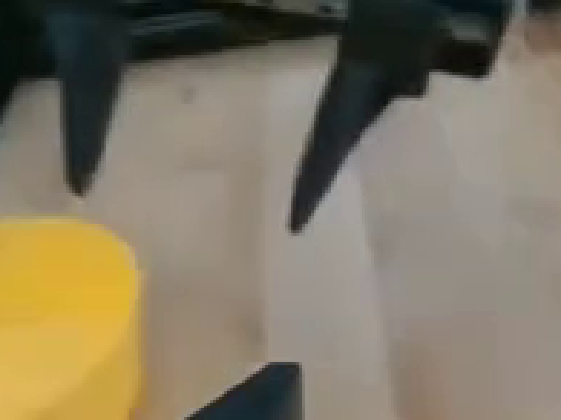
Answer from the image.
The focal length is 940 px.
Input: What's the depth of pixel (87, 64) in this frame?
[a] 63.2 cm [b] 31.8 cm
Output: b
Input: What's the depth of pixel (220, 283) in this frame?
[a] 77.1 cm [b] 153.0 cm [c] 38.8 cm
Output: c
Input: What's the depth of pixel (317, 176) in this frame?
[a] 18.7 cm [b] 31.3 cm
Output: b
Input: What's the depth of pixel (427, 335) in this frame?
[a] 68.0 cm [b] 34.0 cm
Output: b
